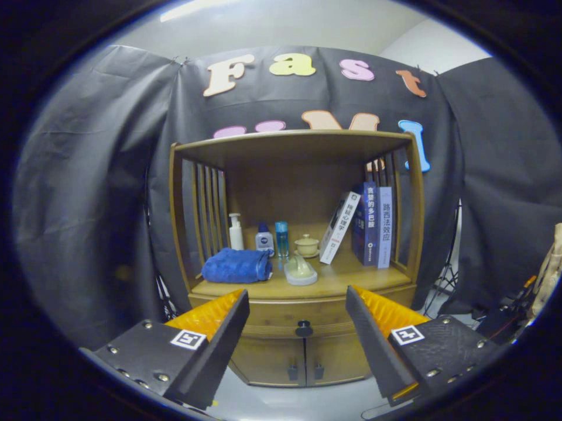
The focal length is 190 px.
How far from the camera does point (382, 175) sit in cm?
51.1

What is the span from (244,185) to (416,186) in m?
0.561

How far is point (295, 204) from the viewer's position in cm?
69.4

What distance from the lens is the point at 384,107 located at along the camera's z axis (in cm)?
70.5

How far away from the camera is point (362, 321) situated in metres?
0.090

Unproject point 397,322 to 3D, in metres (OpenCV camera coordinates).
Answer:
(0.062, 0.070, 0.072)

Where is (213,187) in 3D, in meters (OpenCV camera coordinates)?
(-0.211, -0.081, 0.569)

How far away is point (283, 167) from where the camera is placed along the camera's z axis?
68.8 centimetres

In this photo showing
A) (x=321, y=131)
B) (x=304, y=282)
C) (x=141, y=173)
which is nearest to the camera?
(x=321, y=131)

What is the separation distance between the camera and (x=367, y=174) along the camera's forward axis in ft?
2.111

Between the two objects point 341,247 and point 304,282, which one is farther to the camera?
point 341,247

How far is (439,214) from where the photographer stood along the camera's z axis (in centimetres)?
71.2

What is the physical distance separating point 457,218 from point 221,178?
121.5cm

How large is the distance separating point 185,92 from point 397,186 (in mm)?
1045

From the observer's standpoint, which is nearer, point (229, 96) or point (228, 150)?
point (228, 150)

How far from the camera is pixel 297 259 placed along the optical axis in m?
0.463

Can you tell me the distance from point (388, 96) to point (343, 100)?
27.1 centimetres

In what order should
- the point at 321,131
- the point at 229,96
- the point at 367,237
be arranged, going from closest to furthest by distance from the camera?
the point at 321,131 < the point at 367,237 < the point at 229,96

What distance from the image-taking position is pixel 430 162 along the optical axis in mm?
698

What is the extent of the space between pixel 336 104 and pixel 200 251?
86.2cm

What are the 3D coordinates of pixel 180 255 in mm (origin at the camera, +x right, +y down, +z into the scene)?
(-221, 107, 363)

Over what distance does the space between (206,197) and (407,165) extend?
0.820 metres

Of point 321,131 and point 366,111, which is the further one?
point 366,111
